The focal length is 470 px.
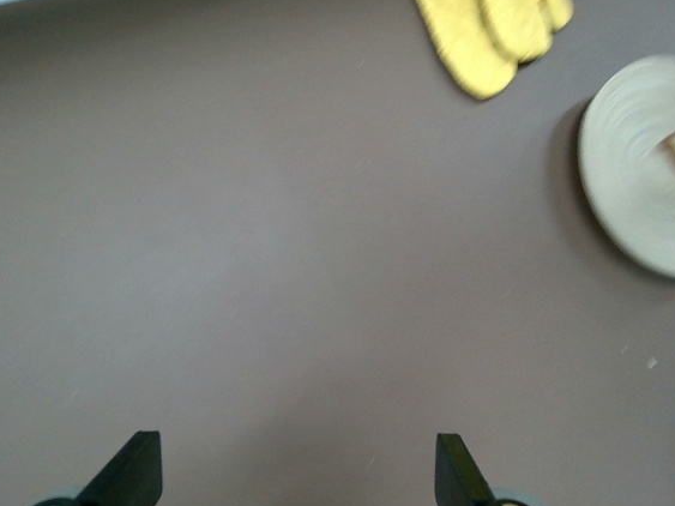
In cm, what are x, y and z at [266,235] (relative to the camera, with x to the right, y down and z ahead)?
(-7.6, -1.8, 49.6)

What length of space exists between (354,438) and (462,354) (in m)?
0.16

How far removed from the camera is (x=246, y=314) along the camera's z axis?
1.550ft

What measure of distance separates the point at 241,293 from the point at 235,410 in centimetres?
11.6

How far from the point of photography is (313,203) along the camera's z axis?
517mm

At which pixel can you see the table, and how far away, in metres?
(297,477), 0.452 metres

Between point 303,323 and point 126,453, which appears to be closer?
point 126,453

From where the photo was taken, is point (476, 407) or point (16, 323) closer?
point (16, 323)

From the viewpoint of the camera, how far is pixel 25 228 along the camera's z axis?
0.44m

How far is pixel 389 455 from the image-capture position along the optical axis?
483 mm

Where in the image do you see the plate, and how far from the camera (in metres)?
(637, 180), 0.620 metres

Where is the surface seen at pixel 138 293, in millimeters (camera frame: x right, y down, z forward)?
(-195, 40, 451)

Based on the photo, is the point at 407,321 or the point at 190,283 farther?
the point at 407,321

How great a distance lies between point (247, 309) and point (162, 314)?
0.273 feet

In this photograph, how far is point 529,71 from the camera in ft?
2.08

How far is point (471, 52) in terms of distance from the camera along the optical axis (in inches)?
23.41

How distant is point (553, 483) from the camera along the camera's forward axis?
53.0cm

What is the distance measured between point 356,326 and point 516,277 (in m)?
0.21

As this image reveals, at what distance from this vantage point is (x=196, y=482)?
16.81 inches
